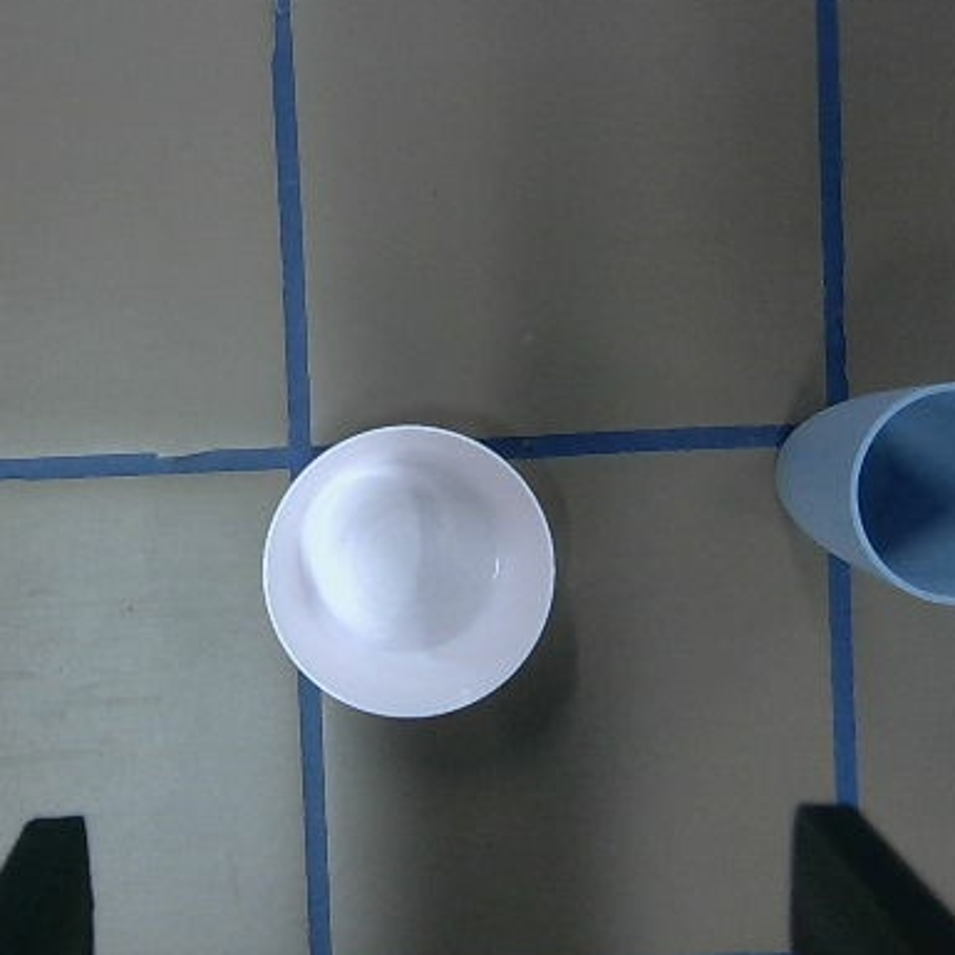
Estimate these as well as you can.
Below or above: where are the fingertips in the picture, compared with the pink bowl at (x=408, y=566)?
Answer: In the picture, the fingertips are below the pink bowl at (x=408, y=566).
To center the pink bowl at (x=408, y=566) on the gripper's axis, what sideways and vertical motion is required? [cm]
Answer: Move 1.3 centimetres right and 4.6 centimetres down.
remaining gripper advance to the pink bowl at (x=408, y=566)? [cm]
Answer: The pink bowl at (x=408, y=566) is 35.0 centimetres ahead.
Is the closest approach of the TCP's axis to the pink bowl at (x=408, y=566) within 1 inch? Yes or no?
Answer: no
